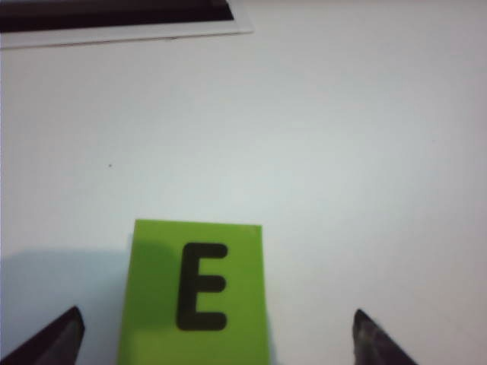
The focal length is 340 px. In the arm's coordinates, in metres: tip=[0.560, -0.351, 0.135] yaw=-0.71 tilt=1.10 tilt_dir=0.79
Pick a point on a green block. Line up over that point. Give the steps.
Green block: pixel (166, 330)
Where the gripper would land: (210, 337)
Offset right in the image ≈ -0.015 m
Offset up in the image ≈ 0.002 m
Image right, in the arm's axes = (cos(yaw), sin(yaw)) = (cos(-0.71), sin(-0.71)) = (0.758, -0.652)
Image up, in the arm's axes = (-sin(yaw), cos(yaw)) = (0.652, 0.758)
Move = offset right · image right + offset up · image up = -0.015 · (0.758, -0.652) + 0.002 · (0.652, 0.758) = (-0.010, 0.011) m
Target = tip + move = (0.560, -0.351) + (-0.010, 0.011) = (0.550, -0.340) m
Distance to move = √((-0.010)² + 0.011²) = 0.015 m
Lined up already (within 0.02 m)? 0.015 < 0.02, so yes
